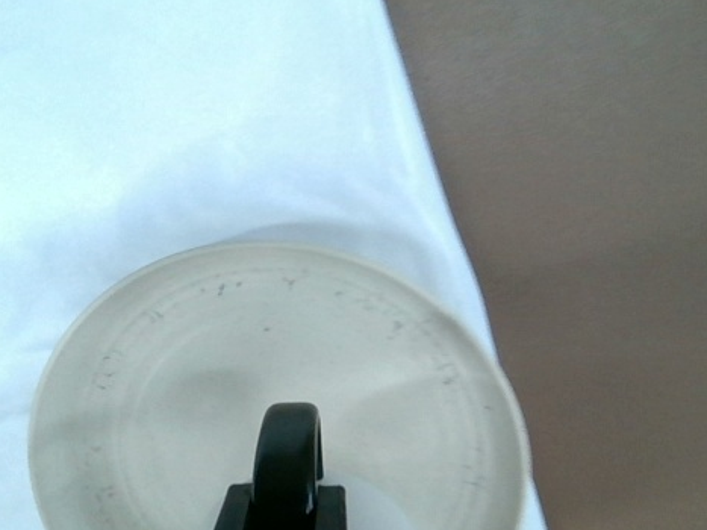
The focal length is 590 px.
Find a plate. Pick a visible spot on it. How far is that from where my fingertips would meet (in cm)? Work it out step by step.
Where the fingertips would meet: pixel (286, 517), depth ≈ 16.4 cm
Plate: pixel (158, 388), depth ≈ 28.4 cm
Ahead = object depth - fingertip depth = 28.4 - 16.4 = 12.0 cm
Right of the fingertips ≈ -7.0 cm
Down from the fingertips ≈ -1.9 cm
Distance = √(ahead² + right² + down²) = √(12.0² + (-7.0)² + (-1.9)²) = 14.0 cm
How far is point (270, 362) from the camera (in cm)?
27.7
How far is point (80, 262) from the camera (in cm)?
27.4
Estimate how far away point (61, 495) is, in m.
0.290
